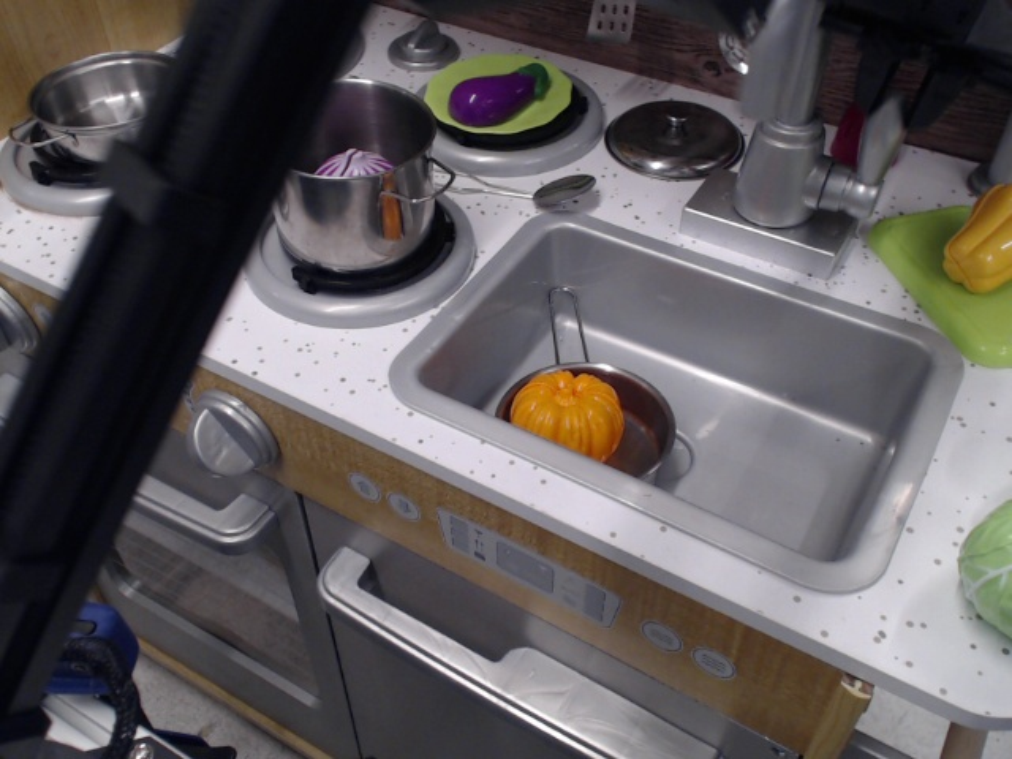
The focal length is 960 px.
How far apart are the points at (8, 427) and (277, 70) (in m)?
0.083
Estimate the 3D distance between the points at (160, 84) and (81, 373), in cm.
5.2
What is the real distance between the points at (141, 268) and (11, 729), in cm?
9.8
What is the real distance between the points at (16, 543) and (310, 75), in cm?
9.8
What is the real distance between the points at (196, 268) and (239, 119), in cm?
2.7
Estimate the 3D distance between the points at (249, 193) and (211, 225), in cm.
0.9
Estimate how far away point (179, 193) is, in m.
0.159
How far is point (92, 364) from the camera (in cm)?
16.7
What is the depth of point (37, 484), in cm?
17.1
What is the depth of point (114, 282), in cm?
16.6
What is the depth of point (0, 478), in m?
0.178
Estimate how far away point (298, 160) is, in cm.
17.2
